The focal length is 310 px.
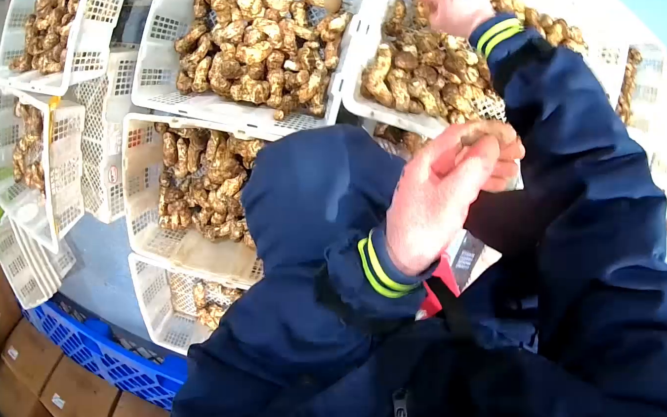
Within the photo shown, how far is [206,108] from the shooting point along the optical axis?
1.939 feet

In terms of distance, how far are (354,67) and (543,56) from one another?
0.27m

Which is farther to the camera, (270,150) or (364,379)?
(270,150)

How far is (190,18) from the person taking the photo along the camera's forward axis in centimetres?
57.7

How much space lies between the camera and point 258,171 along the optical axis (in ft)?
0.97

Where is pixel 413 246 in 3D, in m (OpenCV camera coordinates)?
(0.056, 0.028, 0.210)

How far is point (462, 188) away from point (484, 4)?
0.28 m

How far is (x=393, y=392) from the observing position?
0.18m

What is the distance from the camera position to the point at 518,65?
0.788 ft

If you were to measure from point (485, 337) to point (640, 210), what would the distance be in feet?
0.93

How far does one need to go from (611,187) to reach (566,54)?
0.14 metres

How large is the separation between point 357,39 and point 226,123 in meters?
0.30

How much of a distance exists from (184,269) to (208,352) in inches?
18.96

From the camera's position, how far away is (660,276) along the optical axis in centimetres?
12.1

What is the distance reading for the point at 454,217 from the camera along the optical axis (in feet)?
0.65

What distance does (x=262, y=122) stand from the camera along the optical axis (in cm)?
57.8

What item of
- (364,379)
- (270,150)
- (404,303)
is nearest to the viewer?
(364,379)

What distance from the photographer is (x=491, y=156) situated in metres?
0.19

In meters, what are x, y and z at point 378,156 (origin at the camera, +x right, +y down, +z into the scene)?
(0.045, -0.053, 0.304)

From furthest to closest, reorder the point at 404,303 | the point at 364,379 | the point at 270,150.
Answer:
1. the point at 270,150
2. the point at 404,303
3. the point at 364,379

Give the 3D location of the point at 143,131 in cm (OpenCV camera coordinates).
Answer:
(-47.1, -16.8, 61.4)
